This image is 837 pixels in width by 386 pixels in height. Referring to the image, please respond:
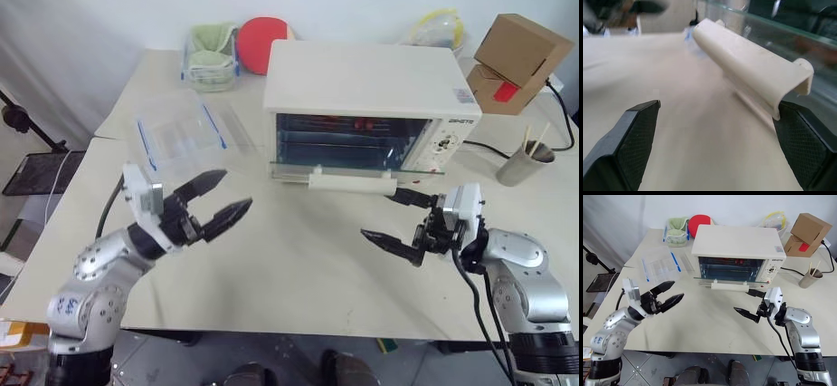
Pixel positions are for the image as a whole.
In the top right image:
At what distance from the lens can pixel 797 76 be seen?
0.263 ft

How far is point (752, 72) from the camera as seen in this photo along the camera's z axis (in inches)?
3.51

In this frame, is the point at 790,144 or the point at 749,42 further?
the point at 749,42

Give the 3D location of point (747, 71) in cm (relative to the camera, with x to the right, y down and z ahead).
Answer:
(2.3, -1.4, 9.1)

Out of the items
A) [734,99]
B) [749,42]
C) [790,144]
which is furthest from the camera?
[734,99]

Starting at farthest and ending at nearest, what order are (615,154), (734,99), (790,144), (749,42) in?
1. (734,99)
2. (749,42)
3. (790,144)
4. (615,154)

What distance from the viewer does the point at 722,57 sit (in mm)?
105

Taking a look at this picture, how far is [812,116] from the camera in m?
0.069

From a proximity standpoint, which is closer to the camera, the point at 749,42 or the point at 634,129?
the point at 634,129

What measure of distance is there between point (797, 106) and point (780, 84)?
0.045 ft

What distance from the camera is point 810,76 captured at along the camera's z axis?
80 millimetres

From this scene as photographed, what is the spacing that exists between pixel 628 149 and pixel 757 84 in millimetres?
69

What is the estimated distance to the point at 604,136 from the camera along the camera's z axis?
6.1cm

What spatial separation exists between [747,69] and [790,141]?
0.044m

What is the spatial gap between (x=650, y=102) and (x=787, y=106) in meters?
0.075

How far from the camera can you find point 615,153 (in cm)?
5.5

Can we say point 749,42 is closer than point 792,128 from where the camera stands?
No

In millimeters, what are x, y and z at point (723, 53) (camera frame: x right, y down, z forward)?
(10, -28, 106)

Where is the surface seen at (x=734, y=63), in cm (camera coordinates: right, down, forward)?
(1.6, -2.0, 9.8)

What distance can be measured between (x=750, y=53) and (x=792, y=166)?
0.216 feet

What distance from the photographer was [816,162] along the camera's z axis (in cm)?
6.0

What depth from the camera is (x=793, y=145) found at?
7.3 centimetres

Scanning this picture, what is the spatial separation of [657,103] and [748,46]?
69mm
